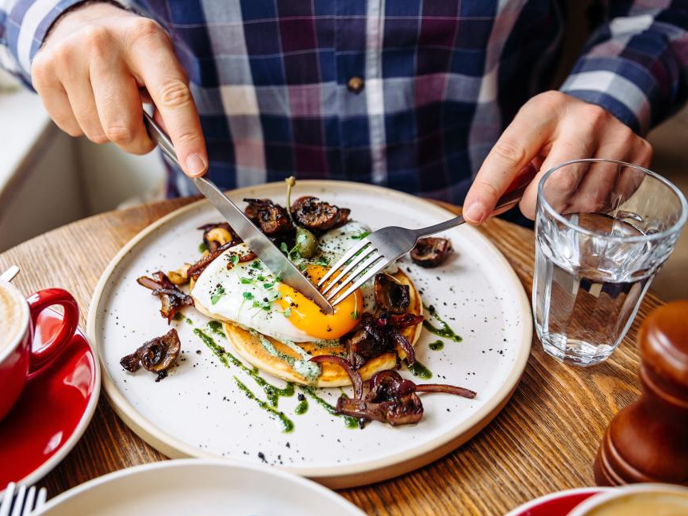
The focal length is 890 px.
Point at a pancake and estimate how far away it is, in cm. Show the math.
Pixel: (328, 370)
Edges: (238, 354), (417, 339)
Span in pixels = sqrt((417 - 238)^2 + (354 - 339)^2) = 180 px
Physical span ≈ 10.8 cm
Distance = focal length * physical span / span in pixels = 890 * 10.8 / 180 = 53.4 cm
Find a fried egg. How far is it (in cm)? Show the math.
Pixel: (278, 298)
Edges: (193, 296), (371, 288)
Span in pixels = sqrt((371 - 193)^2 + (296 - 288)^2) = 178 px
Physical span ≈ 11.0 cm
Distance = focal length * physical span / span in pixels = 890 * 11.0 / 178 = 55.0 cm
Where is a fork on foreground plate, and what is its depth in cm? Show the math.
Pixel: (396, 248)
Edges: (318, 287), (535, 174)
Span in pixels = sqrt((535 - 318)^2 + (287 - 174)^2) = 245 px
Physical span ≈ 15.4 cm
Distance = focal length * physical span / span in pixels = 890 * 15.4 / 245 = 55.9 cm
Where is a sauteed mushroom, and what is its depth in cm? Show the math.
Pixel: (394, 398)
Edges: (336, 406), (474, 392)
Span in pixels = sqrt((474 - 336)^2 + (406 - 392)^2) = 139 px
Physical span ≈ 7.7 cm
Distance = focal length * physical span / span in pixels = 890 * 7.7 / 139 = 49.3 cm
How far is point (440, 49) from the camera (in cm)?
69.8
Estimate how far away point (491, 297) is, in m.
0.576
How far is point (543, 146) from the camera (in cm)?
57.9
